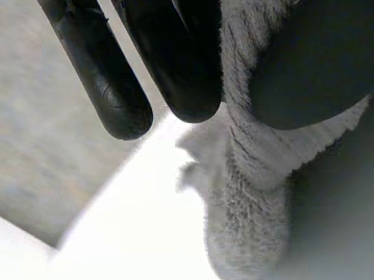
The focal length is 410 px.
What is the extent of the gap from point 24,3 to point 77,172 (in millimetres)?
255

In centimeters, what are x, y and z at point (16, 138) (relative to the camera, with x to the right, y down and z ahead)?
(-24.7, -0.4, 63.4)

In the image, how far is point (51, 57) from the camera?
0.615 meters

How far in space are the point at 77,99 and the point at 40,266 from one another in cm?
24.1

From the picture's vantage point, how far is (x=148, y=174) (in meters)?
0.546

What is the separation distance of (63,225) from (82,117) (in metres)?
0.175

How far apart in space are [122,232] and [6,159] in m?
0.259

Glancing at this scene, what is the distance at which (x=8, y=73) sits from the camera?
2.004 ft

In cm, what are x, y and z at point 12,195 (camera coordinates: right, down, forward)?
(-25.9, 8.2, 65.3)

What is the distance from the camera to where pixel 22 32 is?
60.0 centimetres

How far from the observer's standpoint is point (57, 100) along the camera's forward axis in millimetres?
631

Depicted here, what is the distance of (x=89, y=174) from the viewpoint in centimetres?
66.7

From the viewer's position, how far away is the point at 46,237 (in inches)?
26.58

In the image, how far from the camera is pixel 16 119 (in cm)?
62.8
